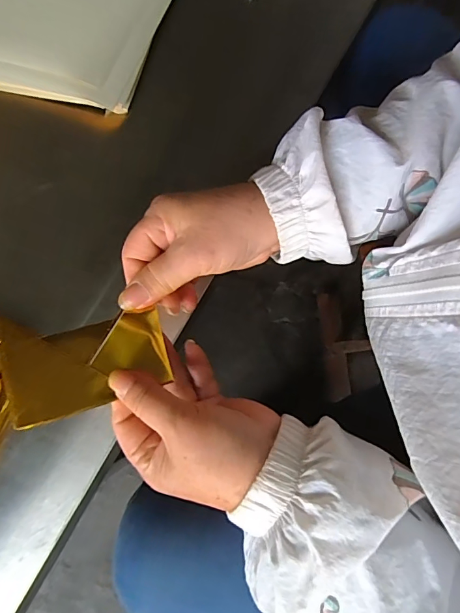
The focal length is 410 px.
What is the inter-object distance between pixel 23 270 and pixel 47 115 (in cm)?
15.0

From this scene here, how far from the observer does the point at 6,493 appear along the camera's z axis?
0.321m

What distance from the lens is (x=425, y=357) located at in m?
0.215

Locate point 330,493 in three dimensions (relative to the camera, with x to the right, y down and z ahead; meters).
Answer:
(0.049, 0.089, 0.211)

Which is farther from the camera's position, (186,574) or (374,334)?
(186,574)

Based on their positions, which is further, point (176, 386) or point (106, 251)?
point (106, 251)

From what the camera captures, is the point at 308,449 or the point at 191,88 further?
the point at 191,88

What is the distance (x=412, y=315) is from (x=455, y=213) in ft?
0.190

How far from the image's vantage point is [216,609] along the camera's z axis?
33.6 centimetres

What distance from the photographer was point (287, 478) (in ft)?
0.735

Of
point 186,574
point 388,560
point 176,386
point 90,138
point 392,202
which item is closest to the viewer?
point 388,560

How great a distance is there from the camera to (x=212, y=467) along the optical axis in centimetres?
22.6

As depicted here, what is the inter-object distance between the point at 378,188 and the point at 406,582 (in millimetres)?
205

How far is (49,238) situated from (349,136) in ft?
0.862

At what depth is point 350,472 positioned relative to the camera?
22.0 centimetres

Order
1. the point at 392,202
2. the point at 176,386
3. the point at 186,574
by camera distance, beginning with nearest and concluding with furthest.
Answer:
the point at 392,202
the point at 176,386
the point at 186,574

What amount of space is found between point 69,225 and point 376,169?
0.263 m

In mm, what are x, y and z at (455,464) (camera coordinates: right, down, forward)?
(95, 65, 182)

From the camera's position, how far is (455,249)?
19.6 centimetres

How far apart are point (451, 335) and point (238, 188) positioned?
5.66 inches

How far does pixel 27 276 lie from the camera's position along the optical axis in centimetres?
34.8

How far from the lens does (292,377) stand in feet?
2.664

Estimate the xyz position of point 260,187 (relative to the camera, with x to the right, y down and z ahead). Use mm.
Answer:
(19, -75, 250)
